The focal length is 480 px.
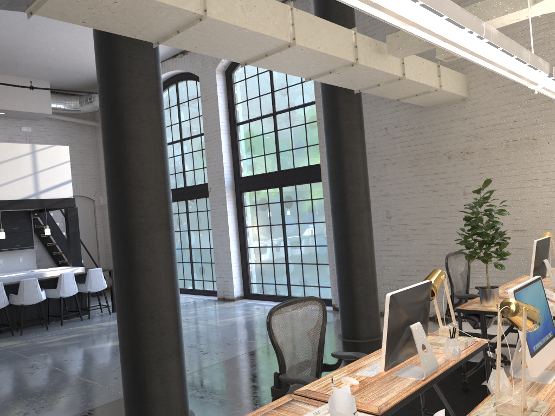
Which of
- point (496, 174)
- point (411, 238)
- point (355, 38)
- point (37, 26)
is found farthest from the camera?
point (37, 26)

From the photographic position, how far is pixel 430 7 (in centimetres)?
203

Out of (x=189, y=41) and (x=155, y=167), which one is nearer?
(x=189, y=41)

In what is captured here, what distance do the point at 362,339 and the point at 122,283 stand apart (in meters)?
3.36

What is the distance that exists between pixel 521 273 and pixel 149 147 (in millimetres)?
4790

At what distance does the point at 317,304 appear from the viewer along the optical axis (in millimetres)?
3409

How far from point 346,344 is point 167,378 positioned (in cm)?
272

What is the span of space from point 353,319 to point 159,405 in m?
2.96

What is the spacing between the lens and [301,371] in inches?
129

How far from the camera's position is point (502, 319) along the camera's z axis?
6.21 meters

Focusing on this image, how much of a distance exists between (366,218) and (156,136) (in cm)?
311

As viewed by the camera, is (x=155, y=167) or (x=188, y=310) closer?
(x=155, y=167)

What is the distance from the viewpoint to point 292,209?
29.5 feet

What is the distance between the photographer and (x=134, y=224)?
381 cm

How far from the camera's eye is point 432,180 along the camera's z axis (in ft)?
22.1

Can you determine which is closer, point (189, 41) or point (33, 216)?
point (189, 41)

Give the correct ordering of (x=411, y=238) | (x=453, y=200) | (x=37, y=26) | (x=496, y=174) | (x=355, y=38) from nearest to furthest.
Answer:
(x=355, y=38) < (x=496, y=174) < (x=453, y=200) < (x=411, y=238) < (x=37, y=26)

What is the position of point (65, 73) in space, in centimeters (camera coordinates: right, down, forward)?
(-500, -335, 1136)

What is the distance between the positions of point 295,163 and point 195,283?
13.4 ft

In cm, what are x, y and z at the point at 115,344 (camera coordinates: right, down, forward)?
(-233, 187, 693)

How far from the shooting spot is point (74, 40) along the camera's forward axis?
9415mm

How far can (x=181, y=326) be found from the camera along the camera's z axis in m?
4.06

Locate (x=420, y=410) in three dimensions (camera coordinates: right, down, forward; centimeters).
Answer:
(115, 157, 387)
